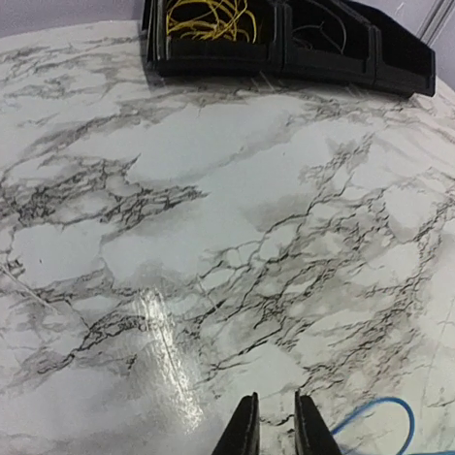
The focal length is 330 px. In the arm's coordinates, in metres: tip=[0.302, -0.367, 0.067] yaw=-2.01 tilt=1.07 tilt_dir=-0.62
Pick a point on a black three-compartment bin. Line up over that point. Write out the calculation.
Black three-compartment bin: pixel (329, 41)
Where the gripper would land: (240, 420)
Error right in the picture ~ 0.082 m
Error up in the picture ~ 0.402 m
Picture right, in the arm's axes = (cos(yaw), sin(yaw)) = (cos(-2.01), sin(-2.01)) = (-0.425, -0.905)
Picture up, in the arm's axes = (-sin(yaw), cos(yaw)) = (0.905, -0.425)
Move = error right * picture right + error up * picture up = 0.082 * (-0.425, -0.905) + 0.402 * (0.905, -0.425) = (0.329, -0.245) m
New position = tip + move = (0.302, -0.367) + (0.329, -0.245) = (0.631, -0.612) m
Distance to move = sqrt(0.329**2 + (-0.245)**2) = 0.410 m
Already lined up (within 0.02 m)? 0.410 >= 0.02, so no
